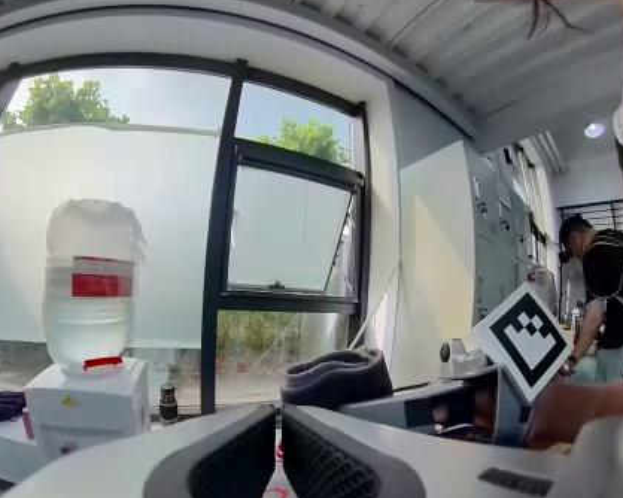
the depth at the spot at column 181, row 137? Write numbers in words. one hundred thirteen centimetres
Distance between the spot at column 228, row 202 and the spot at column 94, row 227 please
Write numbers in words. seventy-four centimetres
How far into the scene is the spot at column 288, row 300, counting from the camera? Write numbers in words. one hundred twenty-two centimetres
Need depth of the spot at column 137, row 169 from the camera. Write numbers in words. one hundred one centimetres
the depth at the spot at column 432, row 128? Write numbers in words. one hundred sixty-four centimetres
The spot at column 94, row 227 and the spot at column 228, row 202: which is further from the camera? the spot at column 228, row 202
